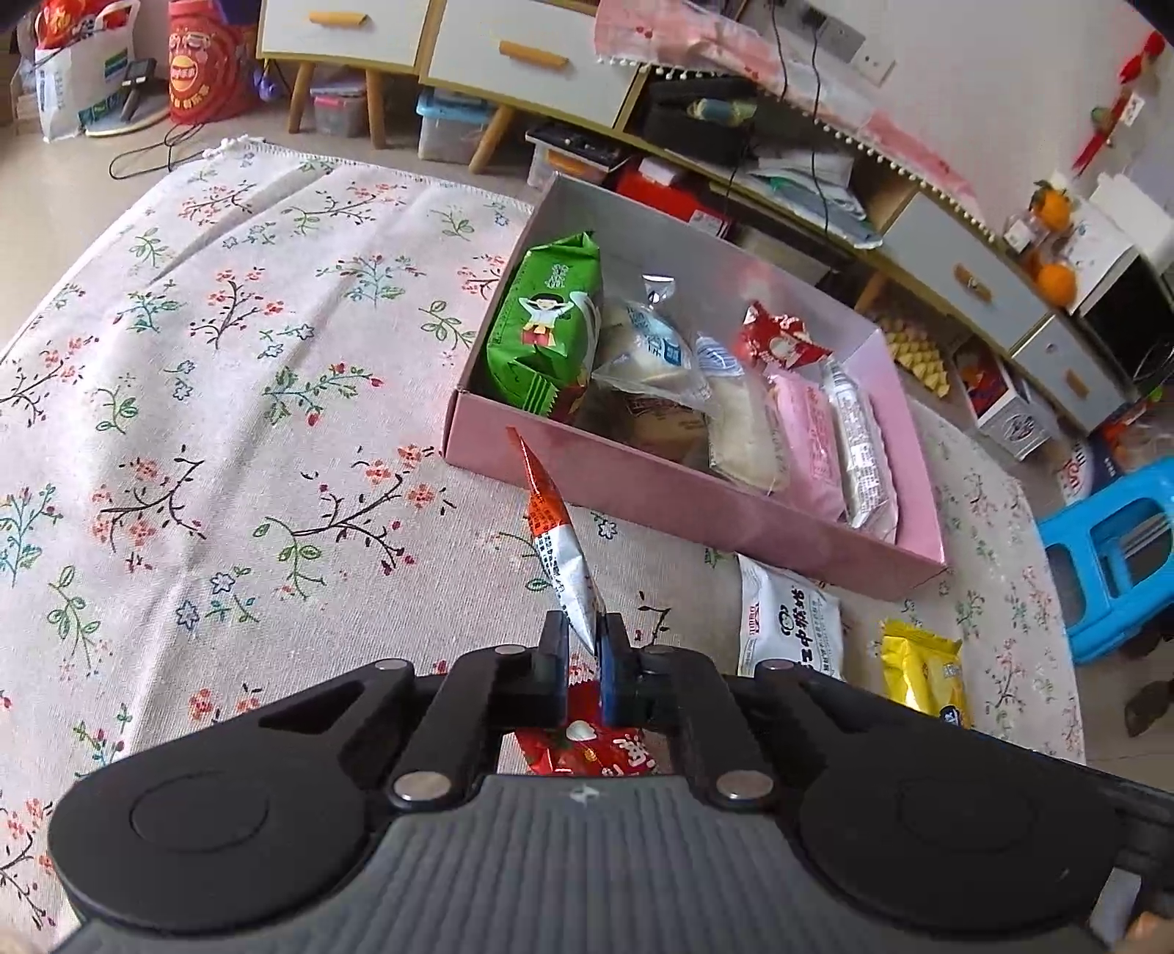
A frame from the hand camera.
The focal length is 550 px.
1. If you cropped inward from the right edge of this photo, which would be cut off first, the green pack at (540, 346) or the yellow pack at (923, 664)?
the yellow pack
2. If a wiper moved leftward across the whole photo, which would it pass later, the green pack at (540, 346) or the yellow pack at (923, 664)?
the green pack
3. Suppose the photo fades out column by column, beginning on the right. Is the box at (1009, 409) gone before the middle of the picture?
yes
